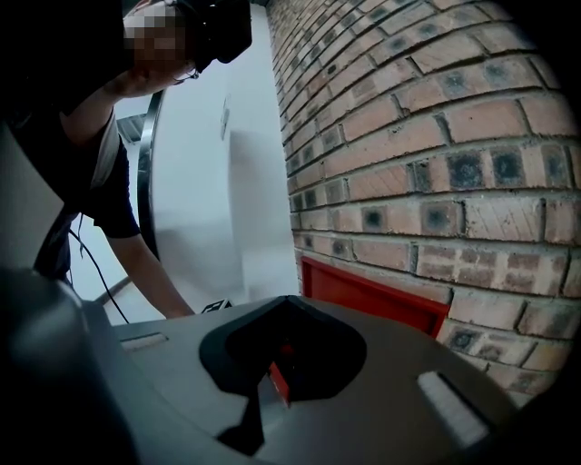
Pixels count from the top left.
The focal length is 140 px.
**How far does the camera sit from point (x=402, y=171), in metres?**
0.164 m

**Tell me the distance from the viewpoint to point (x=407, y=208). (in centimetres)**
16.9 cm

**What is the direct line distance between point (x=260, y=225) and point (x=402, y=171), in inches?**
15.9 in

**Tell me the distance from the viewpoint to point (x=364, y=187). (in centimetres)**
22.7 cm

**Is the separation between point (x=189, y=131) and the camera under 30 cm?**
no

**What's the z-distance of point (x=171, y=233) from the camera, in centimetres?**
43.1 cm

